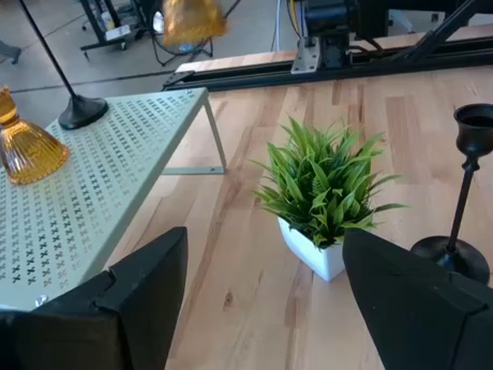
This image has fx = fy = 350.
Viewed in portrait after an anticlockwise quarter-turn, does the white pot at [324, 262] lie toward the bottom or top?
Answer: top
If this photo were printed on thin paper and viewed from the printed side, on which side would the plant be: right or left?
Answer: right
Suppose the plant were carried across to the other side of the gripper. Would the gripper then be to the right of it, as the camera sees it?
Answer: yes
